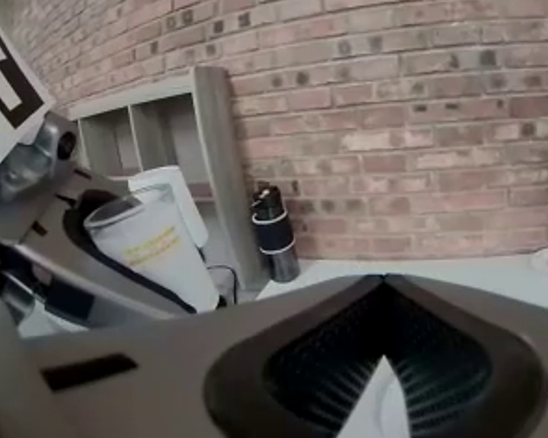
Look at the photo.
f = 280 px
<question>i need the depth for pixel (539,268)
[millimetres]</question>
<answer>I'd estimate 485 mm.</answer>
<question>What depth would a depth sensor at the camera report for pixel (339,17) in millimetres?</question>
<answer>I'd estimate 528 mm.</answer>
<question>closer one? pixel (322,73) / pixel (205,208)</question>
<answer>Pixel (322,73) is closer.</answer>
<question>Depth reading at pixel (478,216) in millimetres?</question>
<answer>Close to 573 mm.</answer>
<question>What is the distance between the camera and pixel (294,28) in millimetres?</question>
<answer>I'd say 592 mm.</answer>
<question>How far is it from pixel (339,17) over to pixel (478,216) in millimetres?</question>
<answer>Around 601 mm.</answer>
